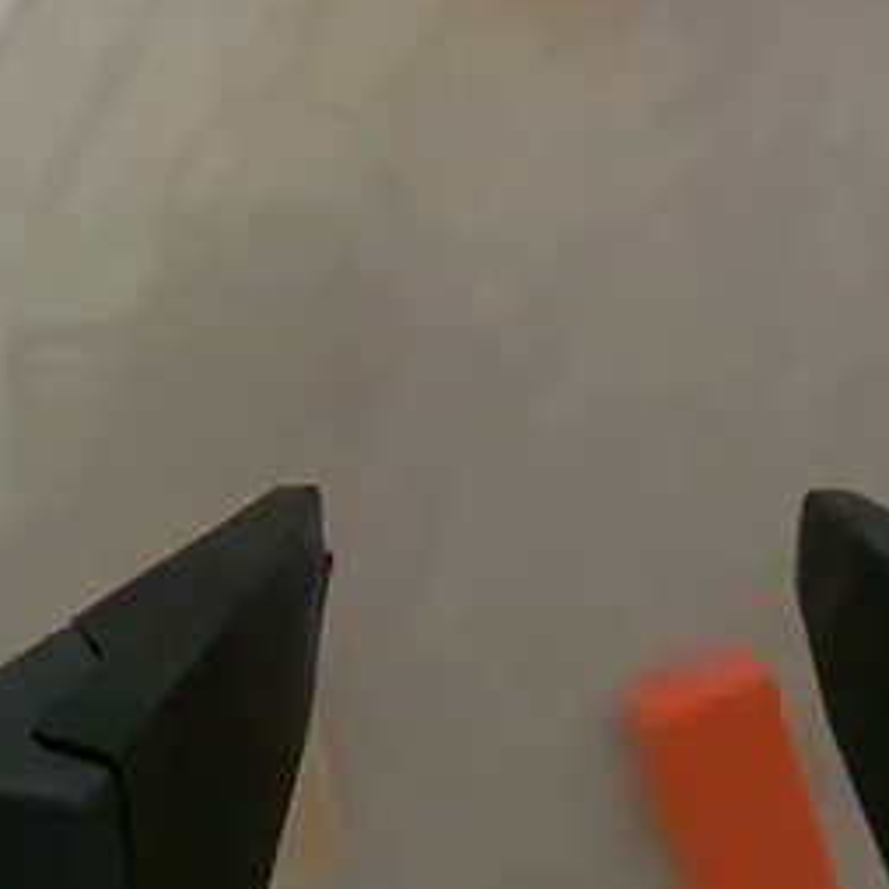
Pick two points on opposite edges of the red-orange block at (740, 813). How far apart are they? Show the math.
Actual size ~ 3.0 cm
Opposite edges: (669, 835), (806, 793)
Size in pixels = sqrt((806 - 669)**2 + (835 - 793)**2) = 143 px
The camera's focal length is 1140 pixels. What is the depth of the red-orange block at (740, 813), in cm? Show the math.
Depth = focal length * actual size / size in pixels = 1140 * 3.0 / 143 = 23.9 cm
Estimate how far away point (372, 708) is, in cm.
23.0
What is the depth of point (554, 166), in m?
0.229
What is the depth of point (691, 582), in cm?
24.1
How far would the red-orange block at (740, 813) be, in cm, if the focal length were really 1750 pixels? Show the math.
Depth = focal length * actual size / size in pixels = 1750 * 3.0 / 143 = 36.7 cm
